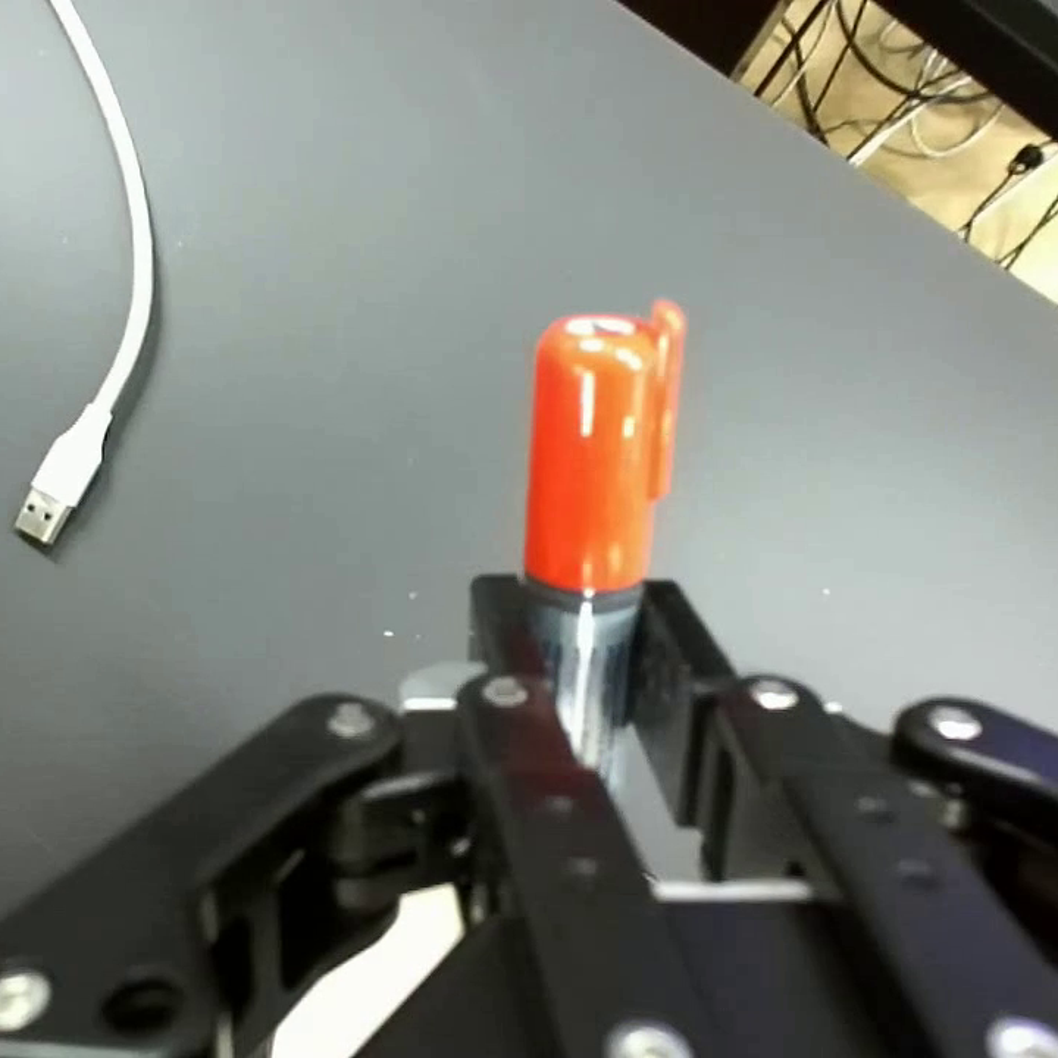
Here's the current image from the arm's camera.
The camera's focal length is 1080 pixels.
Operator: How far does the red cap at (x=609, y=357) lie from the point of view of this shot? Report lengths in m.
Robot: 0.142 metres
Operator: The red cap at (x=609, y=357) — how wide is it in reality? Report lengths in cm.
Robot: 2.0 centimetres
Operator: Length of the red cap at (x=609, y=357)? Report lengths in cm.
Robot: 3.8 centimetres
